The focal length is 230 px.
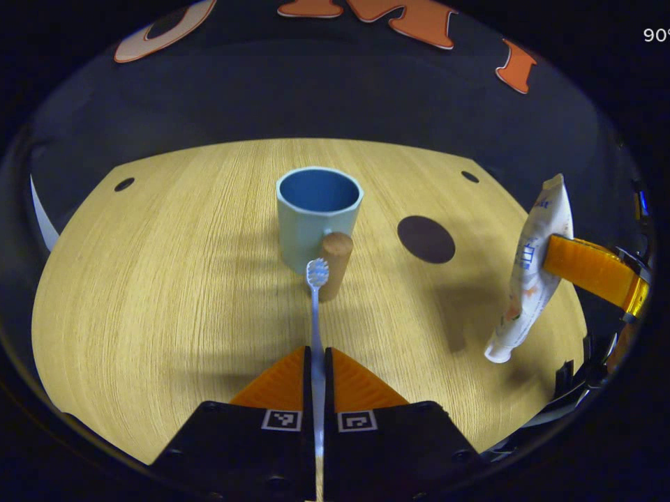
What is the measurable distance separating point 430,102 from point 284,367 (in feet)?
2.07

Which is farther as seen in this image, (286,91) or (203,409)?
(286,91)

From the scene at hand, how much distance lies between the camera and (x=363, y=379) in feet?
0.32

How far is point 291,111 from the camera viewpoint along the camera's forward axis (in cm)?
38.7

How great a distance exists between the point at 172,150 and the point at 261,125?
23.6 centimetres

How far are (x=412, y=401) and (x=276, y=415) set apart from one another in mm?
190

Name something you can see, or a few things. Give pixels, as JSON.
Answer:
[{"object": "bench", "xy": [164, 279]}, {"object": "dark coaster", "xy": [426, 238]}, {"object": "toothbrush", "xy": [317, 307]}, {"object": "blue-lined cup", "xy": [317, 215]}]

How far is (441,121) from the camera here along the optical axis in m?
0.44

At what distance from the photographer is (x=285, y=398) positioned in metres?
0.08

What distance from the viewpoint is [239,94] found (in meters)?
0.31

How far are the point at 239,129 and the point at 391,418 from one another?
56.3 cm

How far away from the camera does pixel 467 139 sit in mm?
483

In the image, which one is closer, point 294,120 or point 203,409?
point 203,409

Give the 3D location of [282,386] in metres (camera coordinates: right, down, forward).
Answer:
(-0.024, 0.074, 0.087)

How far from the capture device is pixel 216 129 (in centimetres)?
37.9

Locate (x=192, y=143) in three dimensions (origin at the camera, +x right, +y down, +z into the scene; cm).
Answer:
(-32.9, -29.4, 39.3)

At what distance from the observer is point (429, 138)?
0.50m
